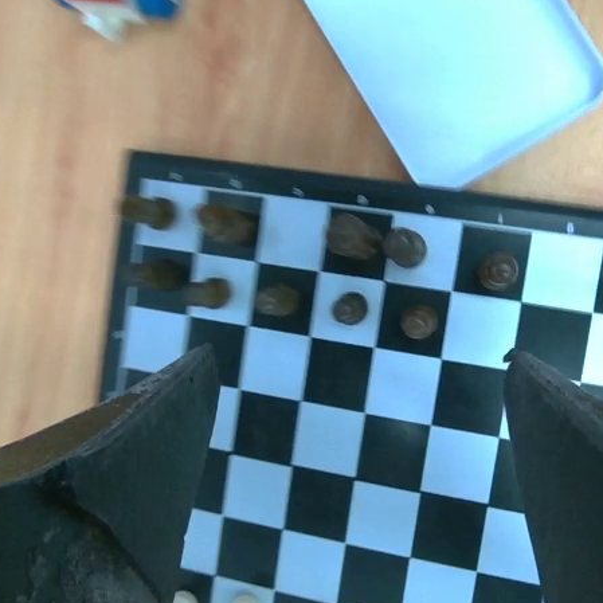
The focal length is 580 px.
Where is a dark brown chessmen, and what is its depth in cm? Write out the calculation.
Pixel: (148, 211)
Edge pixels: (119, 211), (174, 214)
Span in the image = √((174 − 119)² + (214 − 211)²) = 55 px
Physical span ≈ 2.5 cm
Depth = focal length × physical span / span in the image = 580 × 2.5 / 55 = 26.4 cm
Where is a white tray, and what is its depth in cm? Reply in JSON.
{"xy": [461, 43], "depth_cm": 27.7}
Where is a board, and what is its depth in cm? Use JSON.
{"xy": [357, 513], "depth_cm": 27.8}
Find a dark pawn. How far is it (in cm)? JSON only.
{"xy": [404, 247], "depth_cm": 25.1}
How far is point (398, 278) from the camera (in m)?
0.272
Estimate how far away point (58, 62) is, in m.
0.314
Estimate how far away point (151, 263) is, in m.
0.281
